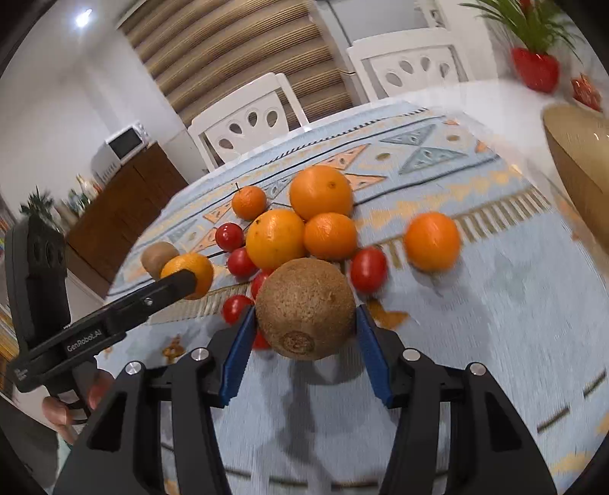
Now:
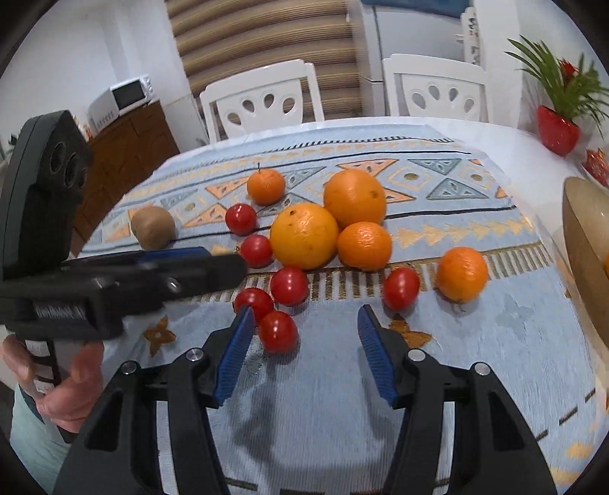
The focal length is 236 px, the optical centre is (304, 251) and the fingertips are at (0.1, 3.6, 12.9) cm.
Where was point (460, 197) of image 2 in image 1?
[435, 163]
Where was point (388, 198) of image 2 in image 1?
[360, 184]
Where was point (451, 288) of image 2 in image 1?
[420, 260]
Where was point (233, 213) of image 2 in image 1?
[220, 233]
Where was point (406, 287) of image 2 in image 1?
[370, 268]
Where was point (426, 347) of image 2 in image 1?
[403, 328]
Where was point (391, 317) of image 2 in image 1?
[364, 301]
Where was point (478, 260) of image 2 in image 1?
[443, 224]
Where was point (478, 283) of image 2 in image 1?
[447, 249]
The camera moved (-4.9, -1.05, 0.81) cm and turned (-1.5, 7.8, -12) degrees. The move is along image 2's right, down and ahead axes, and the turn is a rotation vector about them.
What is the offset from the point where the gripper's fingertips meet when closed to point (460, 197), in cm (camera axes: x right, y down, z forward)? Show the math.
In image 1: (435, 163)
Lens distortion: too large to triangulate
Depth by eye: about 22.0 cm
Right of the camera: about 17.7 cm
Down from the camera: about -6.1 cm
Offset = (right, down, depth) - fingertips = (17.7, -6.1, 22.0) - (0.1, 3.6, 12.9) = (17.6, -9.7, 9.1) cm
Is that point where the fingertips would close? no
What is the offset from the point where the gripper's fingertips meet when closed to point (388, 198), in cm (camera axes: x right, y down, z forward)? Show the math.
In image 1: (360, 184)
Lens distortion: small
With the camera's turn undone = (360, 184) rotated by (1.5, -7.8, 12) degrees = (340, 189)
Parallax in x = 340 - 388 = -48 px
Pixels from centre = 340 - 304 = 36 px
Depth = (focal length * move right - pixels from centre * move ahead) / parallax = (236 * (-4.9) - 36 * 0.81) / (-48) = (-1156.4 - 29.16) / (-48) = -1185.56 / (-48) = 24.7 cm
Right of the camera: about 9.4 cm
Down from the camera: about -6.0 cm
Offset = (right, down, depth) - fingertips = (9.4, -6.0, 24.7) - (0.1, 3.6, 12.9) = (9.3, -9.6, 11.8) cm
Is that point where the fingertips would close? no
